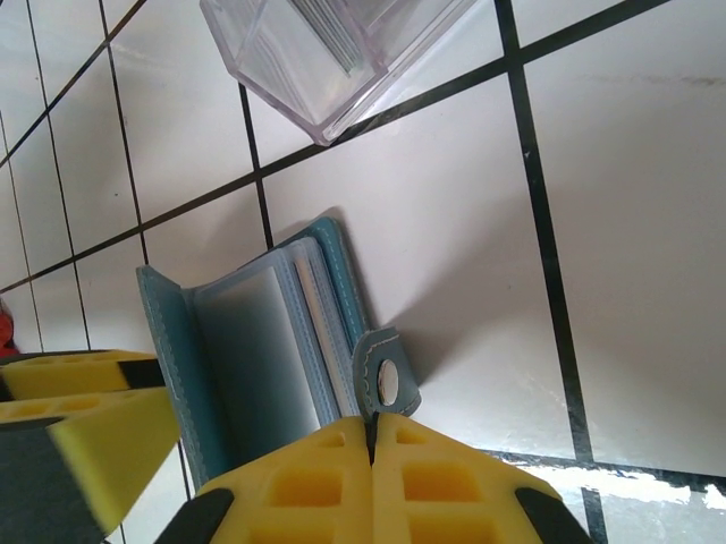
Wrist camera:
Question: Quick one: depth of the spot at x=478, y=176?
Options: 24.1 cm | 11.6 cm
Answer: 11.6 cm

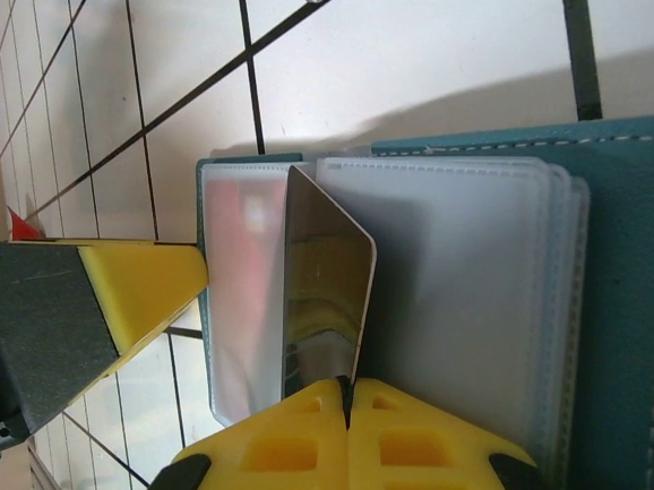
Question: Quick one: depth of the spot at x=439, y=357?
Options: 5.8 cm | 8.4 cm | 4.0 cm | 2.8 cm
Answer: 8.4 cm

